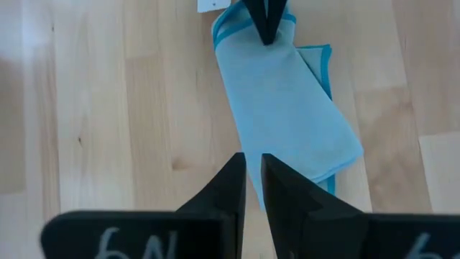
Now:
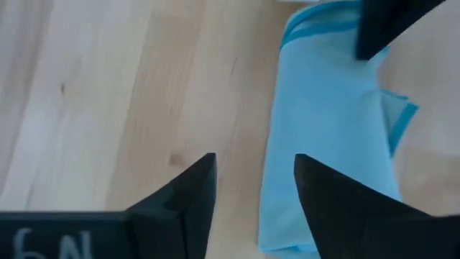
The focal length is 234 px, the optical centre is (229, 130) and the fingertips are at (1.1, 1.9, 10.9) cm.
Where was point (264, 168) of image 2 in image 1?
[242, 147]
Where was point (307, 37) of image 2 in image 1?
[228, 36]
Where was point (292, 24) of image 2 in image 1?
[215, 30]
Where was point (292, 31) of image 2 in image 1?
[217, 35]
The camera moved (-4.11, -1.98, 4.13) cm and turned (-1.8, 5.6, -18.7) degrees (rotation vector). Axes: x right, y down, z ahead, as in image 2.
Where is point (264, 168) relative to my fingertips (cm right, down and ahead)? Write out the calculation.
Same point in image 1: (242, 147)
Lens distortion: small
Without the rotation = (242, 147) rotated by (1.8, -5.6, 18.7) degrees = (215, 139)
Parallax in x = 215 - 264 = -49 px
Pixels from centre = 215 - 229 = -14 px
Depth = (focal length * move right - pixels from centre * move ahead) / parallax = (234 * (-4.11) - (-14) * 4.13) / (-49) = (-961.74 - (-57.82)) / (-49) = -903.92 / (-49) = 18.4 cm
Right of the camera = (x - centre x) * depth / focal length = (264 - 229) * 18.4 / 234 = 2.8 cm
Down from the camera = (y - centre y) * depth / focal length = (168 - 130) * 18.4 / 234 = 3.0 cm
From the fingertips = (right, down, depth) - fingertips = (2.8, 3.0, 18.4) - (1.1, 1.9, 10.9) = (1.7, 1.1, 7.5) cm
Between the fingers? no
